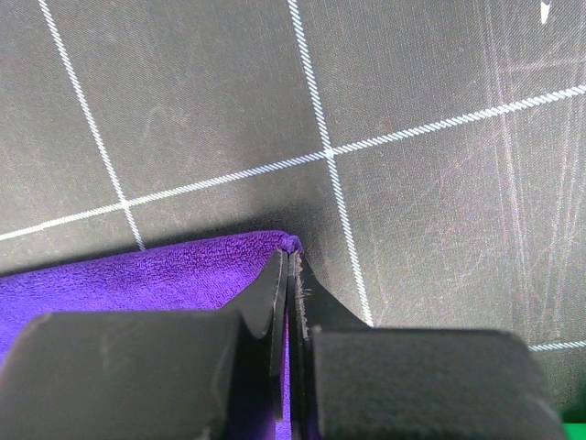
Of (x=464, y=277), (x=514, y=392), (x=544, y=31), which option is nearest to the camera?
(x=514, y=392)

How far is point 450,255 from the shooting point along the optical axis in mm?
155

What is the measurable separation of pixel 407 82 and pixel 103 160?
142mm

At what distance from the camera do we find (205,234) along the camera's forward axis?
174mm

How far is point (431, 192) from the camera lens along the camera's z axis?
5.84 inches

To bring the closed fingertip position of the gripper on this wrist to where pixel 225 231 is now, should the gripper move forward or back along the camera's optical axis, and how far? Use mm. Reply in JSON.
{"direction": "forward", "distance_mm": 23}

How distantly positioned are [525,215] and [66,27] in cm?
21.1

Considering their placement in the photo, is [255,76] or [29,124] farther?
[29,124]

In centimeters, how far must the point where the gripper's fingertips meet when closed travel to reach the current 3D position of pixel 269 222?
2.5

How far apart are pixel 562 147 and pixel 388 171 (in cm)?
6.4

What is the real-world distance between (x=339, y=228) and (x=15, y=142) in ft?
0.55

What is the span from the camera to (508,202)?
14.4 centimetres

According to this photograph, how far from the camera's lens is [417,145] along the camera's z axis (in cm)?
14.4

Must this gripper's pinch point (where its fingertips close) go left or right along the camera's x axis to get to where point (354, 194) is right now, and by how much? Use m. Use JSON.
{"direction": "right", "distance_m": 0.029}

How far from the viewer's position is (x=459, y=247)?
153 millimetres

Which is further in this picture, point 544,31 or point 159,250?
point 159,250

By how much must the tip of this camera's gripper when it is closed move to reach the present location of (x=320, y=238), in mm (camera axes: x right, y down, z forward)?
(15, -9, 15)

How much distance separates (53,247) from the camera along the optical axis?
0.20 meters

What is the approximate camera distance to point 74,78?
0.532 feet

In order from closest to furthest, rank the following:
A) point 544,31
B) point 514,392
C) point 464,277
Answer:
point 514,392
point 544,31
point 464,277

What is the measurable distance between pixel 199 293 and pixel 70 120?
103mm

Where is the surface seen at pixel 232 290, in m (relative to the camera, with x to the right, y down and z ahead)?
(-0.030, 0.034, 0.174)

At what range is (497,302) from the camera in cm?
15.8

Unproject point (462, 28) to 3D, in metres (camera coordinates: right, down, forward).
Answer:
(0.061, -0.069, 0.128)

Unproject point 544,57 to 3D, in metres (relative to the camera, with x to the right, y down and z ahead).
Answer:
(0.089, -0.058, 0.126)

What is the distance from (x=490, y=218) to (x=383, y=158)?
0.167 ft

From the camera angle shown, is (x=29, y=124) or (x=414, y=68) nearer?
(x=414, y=68)
